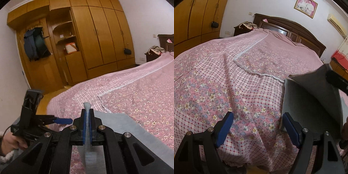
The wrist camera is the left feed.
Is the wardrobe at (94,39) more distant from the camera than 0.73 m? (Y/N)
Y
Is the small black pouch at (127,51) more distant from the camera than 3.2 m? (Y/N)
N
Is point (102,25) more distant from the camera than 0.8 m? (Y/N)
Y
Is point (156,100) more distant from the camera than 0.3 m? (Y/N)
N
